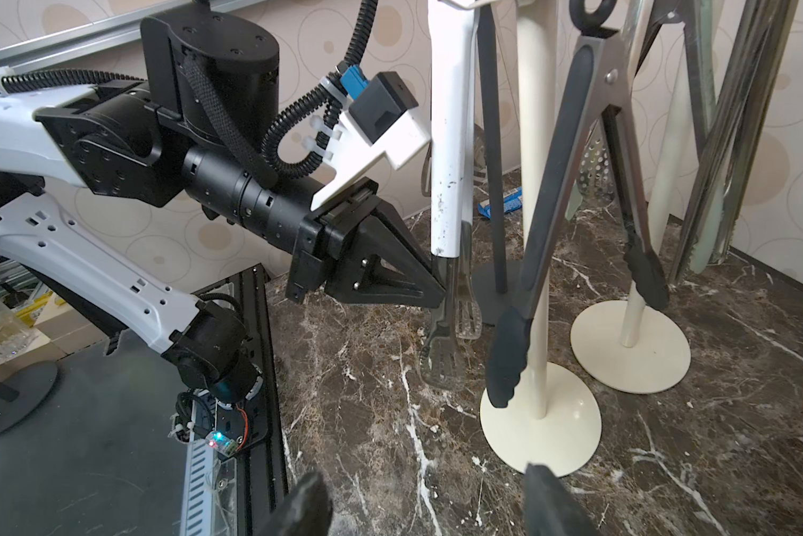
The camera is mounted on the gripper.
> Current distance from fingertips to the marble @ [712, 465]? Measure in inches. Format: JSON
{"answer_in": 16.4}
